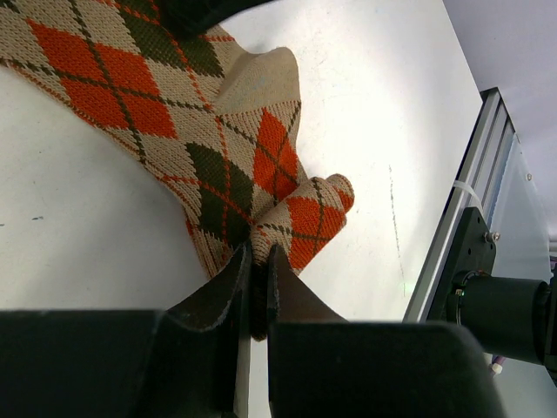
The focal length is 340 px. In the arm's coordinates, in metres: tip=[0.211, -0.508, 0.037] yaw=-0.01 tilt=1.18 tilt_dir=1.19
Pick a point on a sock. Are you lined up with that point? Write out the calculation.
Sock: at (217, 158)
Spot straight below the gripper: (236, 252)
Gap right in the picture ≈ -0.020 m
Gap up in the picture ≈ 0.040 m
Picture right, in the arm's axes = (cos(yaw), sin(yaw)) = (cos(-0.01), sin(-0.01)) = (1.000, -0.010)
Picture up, in the arm's axes = (-sin(yaw), cos(yaw)) = (0.010, 1.000)
Move = gap right · picture right + gap up · picture up = -0.020 · (1.000, -0.010) + 0.040 · (0.010, 1.000) = (-0.020, 0.040) m
New position = tip + move = (0.211, -0.508) + (-0.020, 0.040) = (0.191, -0.468) m
Length of the move = √((-0.020)² + 0.040²) = 0.045 m
Lined up (within 0.02 m)? 0.045 ≥ 0.02, so no
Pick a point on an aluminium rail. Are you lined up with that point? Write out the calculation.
Aluminium rail: at (471, 183)
Spot straight below the gripper: (236, 252)
Gap right in the picture ≈ 0.282 m
Gap up in the picture ≈ 0.079 m
Picture right, in the arm's axes = (cos(yaw), sin(yaw)) = (cos(-0.01), sin(-0.01)) = (1.000, -0.010)
Picture up, in the arm's axes = (-sin(yaw), cos(yaw)) = (0.010, 1.000)
Move = gap right · picture right + gap up · picture up = 0.282 · (1.000, -0.010) + 0.079 · (0.010, 1.000) = (0.283, 0.076) m
New position = tip + move = (0.211, -0.508) + (0.283, 0.076) = (0.494, -0.432) m
Length of the move = √(0.283² + 0.076²) = 0.293 m
Lined up (within 0.02 m)? 0.293 ≥ 0.02, so no
